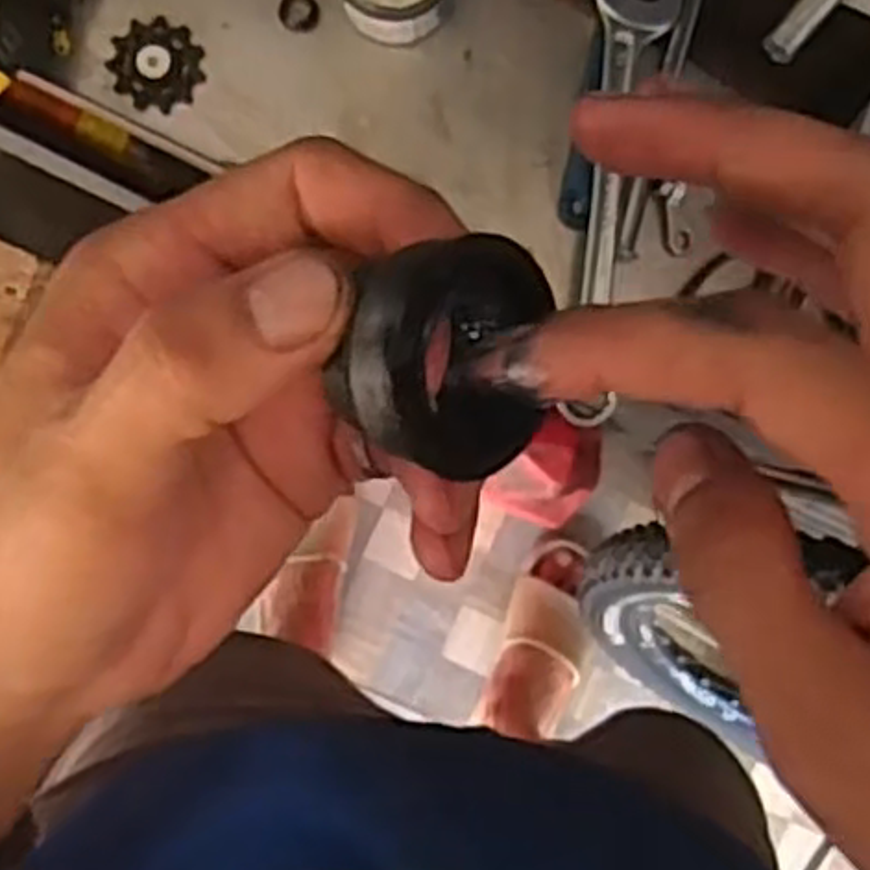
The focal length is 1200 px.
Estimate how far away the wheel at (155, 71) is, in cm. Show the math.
Endpoints: (105, 65), (204, 65)
True size: about 4.6 cm
Apparent size = 204 - 105 = 99 px
Distance from the camera = focal length * true size / apparent size = 1200 * 4.6 / 99 = 55.8 cm
